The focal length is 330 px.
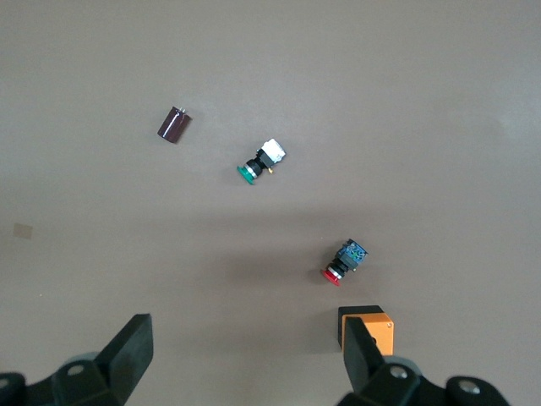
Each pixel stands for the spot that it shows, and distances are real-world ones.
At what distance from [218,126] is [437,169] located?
14.95 inches

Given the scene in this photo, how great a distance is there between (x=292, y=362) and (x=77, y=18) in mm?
684

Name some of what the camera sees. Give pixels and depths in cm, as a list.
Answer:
- red-capped button [343,261]: 55.1 cm
- green-capped button [259,163]: 52.9 cm

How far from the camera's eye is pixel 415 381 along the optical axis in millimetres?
100

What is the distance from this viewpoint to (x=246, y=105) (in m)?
0.536

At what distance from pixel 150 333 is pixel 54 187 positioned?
0.507 metres

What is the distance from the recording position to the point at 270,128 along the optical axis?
21.36 inches

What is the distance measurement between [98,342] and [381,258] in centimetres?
52.9

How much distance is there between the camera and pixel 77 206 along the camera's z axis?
21.64 inches

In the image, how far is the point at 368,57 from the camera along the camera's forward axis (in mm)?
532

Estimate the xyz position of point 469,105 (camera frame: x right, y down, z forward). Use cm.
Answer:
(33.3, -16.7, 54.7)

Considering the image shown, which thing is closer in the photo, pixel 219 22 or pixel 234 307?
pixel 219 22

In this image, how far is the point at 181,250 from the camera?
56.5 cm

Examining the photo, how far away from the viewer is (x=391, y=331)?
0.530 metres

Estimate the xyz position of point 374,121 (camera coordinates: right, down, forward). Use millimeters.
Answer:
(171, -139, 546)

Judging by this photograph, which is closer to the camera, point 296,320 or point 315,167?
point 315,167

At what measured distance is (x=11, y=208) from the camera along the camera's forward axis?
547mm

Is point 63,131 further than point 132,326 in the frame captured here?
Yes
